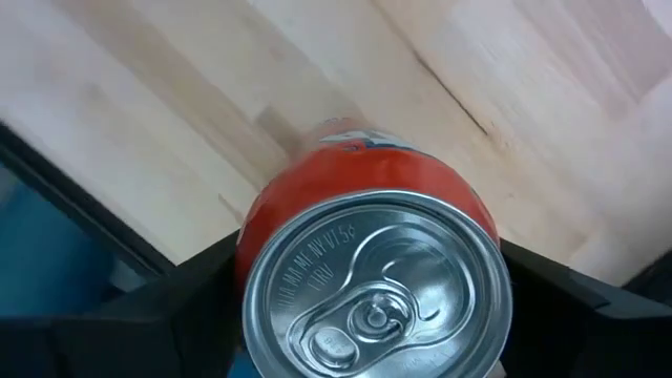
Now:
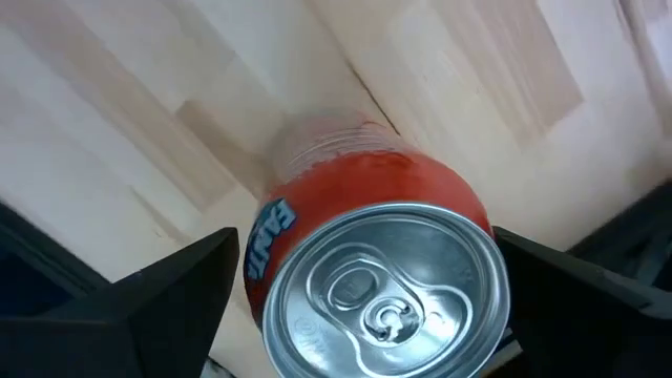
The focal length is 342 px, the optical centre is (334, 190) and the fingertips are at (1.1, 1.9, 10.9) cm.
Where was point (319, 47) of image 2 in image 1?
[386, 43]
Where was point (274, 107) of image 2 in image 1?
[346, 105]
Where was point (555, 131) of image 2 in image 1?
[650, 101]
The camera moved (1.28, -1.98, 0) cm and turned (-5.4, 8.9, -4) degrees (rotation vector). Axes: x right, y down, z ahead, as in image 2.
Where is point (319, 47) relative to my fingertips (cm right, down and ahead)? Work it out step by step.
Same point in image 1: (386, 43)
Lens distortion: small
Without the rotation = (386, 43) rotated by (5.4, -8.9, 4) degrees = (345, 8)
Parallax in y = 8 - 47 = -39 px
Pixels from centre = 8 - 190 = -182 px
Depth = (focal length * move down - pixels from centre * move ahead) / parallax = (342 * (-1.98) - (-182) * 0) / (-39) = (-677.16 - 0) / (-39) = -677.16 / (-39) = 17.4 cm
Right of the camera = (x - centre x) * depth / focal length = (319 - 334) * 17.4 / 342 = -0.8 cm
Down from the camera = (y - centre y) * depth / focal length = (47 - 190) * 17.4 / 342 = -7.3 cm
Offset = (right, down, depth) - fingertips = (-0.8, -7.3, 17.4) - (1.1, 1.9, 10.9) = (-1.9, -9.2, 6.5) cm
Would the fingertips close on that exact spot? no
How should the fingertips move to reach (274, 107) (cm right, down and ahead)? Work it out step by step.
Same point in image 1: (346, 105)
Lens distortion: small
Without the rotation = (346, 105) rotated by (5.4, -8.9, 4) degrees = (300, 68)
Parallax in y = 68 - 107 = -39 px
Pixels from centre = 68 - 190 = -122 px
Depth = (focal length * move down - pixels from centre * move ahead) / parallax = (342 * (-1.98) - (-122) * 0) / (-39) = (-677.16 - 0) / (-39) = -677.16 / (-39) = 17.4 cm
Right of the camera = (x - centre x) * depth / focal length = (274 - 334) * 17.4 / 342 = -3.1 cm
Down from the camera = (y - centre y) * depth / focal length = (107 - 190) * 17.4 / 342 = -4.2 cm
Offset = (right, down, depth) - fingertips = (-3.1, -4.2, 17.4) - (1.1, 1.9, 10.9) = (-4.2, -6.1, 6.5) cm
Would the fingertips close on that exact spot? no
